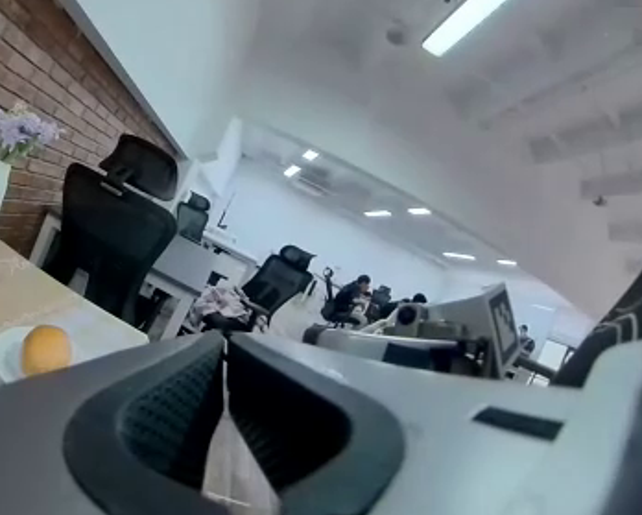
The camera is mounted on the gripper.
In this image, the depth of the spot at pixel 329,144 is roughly 2.88 m.
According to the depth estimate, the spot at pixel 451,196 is 3.47 m from the camera.
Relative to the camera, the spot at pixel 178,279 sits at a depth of 1.04 m.
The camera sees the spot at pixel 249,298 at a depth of 2.11 m.
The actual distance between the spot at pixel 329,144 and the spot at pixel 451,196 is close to 1.68 m.
